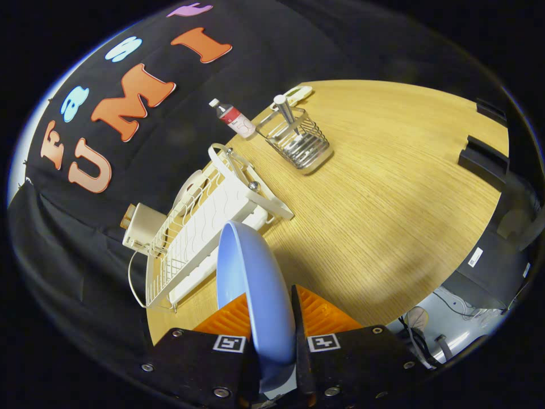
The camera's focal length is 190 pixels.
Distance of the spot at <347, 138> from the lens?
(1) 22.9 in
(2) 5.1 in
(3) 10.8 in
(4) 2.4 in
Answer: 3
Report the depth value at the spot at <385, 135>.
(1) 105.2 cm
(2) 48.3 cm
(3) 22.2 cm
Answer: 3
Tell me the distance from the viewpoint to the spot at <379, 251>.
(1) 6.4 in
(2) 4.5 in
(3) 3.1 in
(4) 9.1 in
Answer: 1
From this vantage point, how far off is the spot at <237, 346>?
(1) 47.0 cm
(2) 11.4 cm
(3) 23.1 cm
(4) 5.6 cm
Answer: 4
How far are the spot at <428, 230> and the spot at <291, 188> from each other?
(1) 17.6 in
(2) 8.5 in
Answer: 2
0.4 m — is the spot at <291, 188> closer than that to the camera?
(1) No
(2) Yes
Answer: 2
